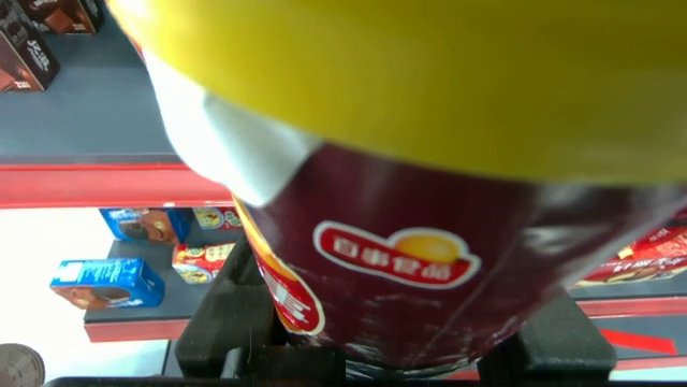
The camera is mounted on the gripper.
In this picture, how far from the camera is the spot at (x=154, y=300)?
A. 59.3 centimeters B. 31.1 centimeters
A
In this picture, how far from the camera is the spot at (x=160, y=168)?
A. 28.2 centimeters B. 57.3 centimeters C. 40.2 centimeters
A
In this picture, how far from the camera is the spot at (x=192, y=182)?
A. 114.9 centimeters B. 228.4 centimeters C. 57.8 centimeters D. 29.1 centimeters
D
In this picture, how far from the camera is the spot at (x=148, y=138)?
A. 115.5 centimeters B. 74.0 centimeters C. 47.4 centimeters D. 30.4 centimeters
D
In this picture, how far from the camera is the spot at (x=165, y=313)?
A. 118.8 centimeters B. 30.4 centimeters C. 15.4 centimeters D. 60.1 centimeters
D
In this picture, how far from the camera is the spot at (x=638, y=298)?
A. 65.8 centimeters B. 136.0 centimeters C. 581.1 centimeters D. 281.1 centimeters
A
